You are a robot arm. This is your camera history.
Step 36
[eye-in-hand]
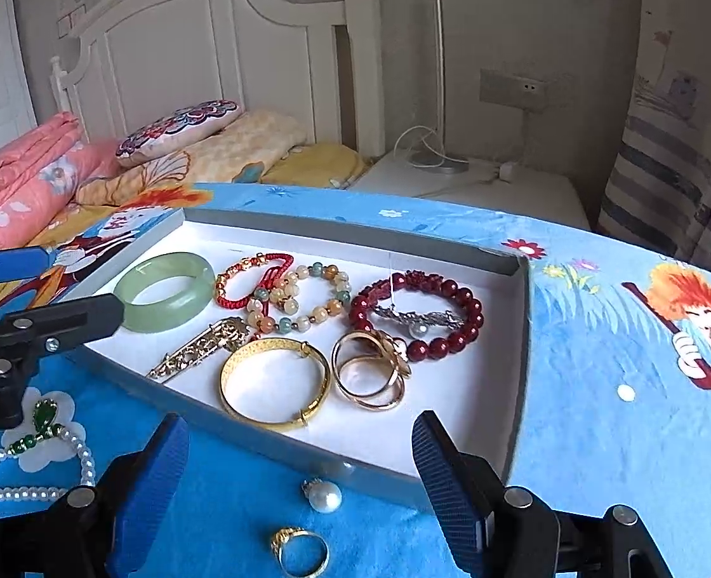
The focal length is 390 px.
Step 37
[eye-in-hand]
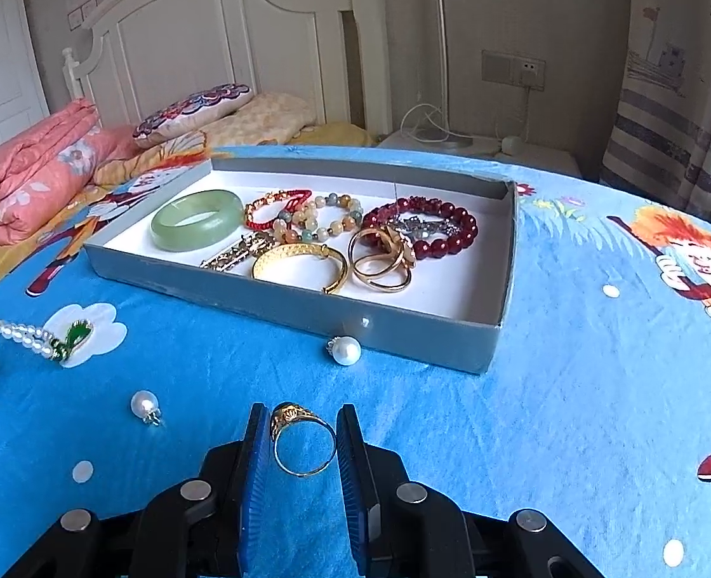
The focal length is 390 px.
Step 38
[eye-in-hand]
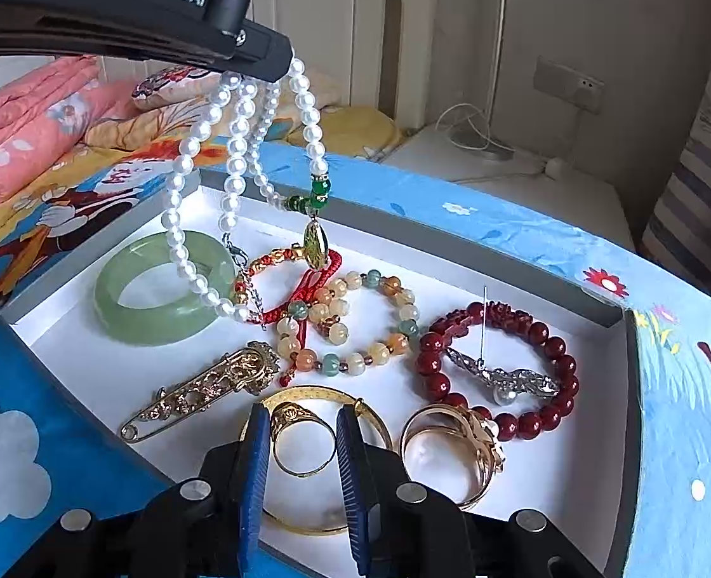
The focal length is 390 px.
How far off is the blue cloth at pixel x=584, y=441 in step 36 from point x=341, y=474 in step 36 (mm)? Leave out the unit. 129
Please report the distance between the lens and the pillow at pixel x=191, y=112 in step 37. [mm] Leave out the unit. 894
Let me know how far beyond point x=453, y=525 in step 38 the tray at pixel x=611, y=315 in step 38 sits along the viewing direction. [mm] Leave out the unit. 116
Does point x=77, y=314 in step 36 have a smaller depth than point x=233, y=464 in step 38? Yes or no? no
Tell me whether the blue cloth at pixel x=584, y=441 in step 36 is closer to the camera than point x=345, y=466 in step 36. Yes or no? no
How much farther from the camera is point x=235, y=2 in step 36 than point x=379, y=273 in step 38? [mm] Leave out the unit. 696
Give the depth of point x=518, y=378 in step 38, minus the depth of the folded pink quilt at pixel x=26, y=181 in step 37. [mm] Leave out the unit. -602
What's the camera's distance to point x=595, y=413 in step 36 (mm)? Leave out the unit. 181
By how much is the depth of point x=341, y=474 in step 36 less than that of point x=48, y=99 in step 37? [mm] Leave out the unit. 1391
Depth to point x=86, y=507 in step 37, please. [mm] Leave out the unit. 122
